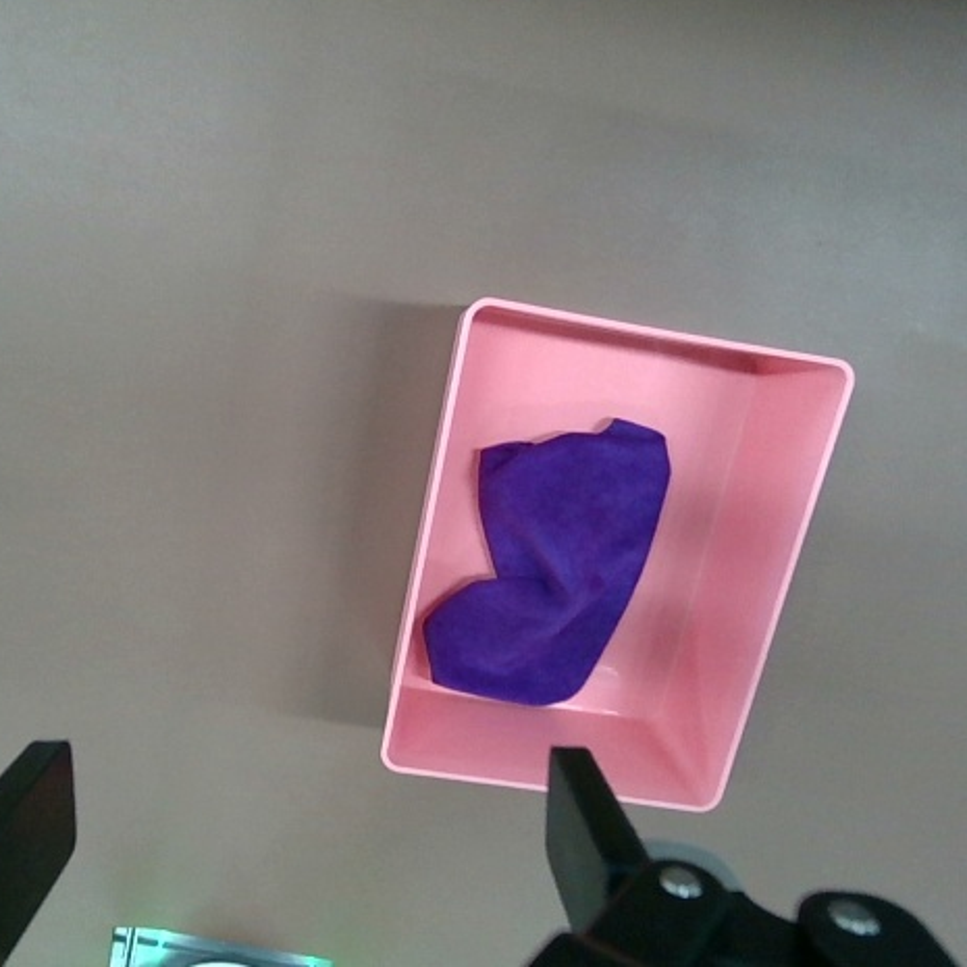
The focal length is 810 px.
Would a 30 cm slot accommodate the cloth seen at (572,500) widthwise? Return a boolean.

true

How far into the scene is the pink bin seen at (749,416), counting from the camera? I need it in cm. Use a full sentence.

The z-distance from the camera to the pink bin seen at (749,416) is 57.8 cm.

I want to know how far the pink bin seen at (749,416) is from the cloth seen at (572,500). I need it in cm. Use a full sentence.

The real-world distance between the pink bin seen at (749,416) and the cloth seen at (572,500) is approximately 14.3 cm.

